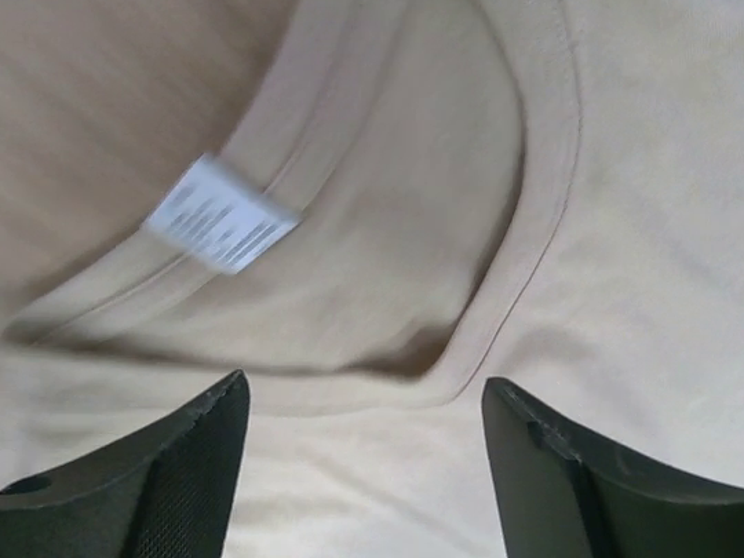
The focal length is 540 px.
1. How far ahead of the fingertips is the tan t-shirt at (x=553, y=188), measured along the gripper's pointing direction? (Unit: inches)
2.2
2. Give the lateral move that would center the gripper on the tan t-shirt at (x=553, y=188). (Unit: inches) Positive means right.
2.2
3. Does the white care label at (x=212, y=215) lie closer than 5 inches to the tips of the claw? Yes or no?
Yes
